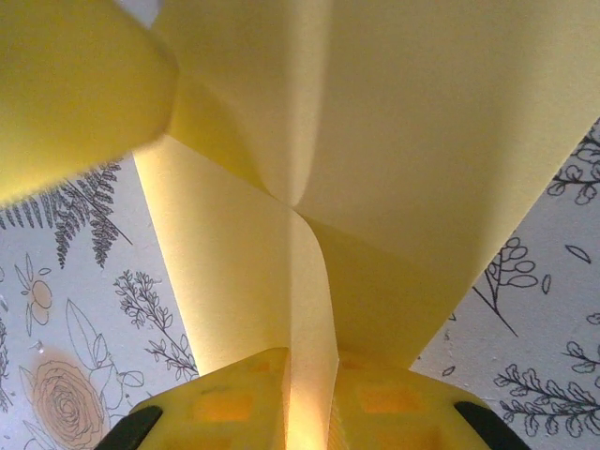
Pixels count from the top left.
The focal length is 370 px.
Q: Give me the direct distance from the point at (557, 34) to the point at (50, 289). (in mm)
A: Roughly 160 mm.
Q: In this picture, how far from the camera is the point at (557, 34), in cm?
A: Roughly 6.4 cm.
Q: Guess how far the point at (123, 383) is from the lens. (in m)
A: Roughly 0.122 m.
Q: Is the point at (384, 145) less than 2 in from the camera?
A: No.
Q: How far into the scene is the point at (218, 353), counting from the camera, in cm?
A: Roughly 10.3 cm.
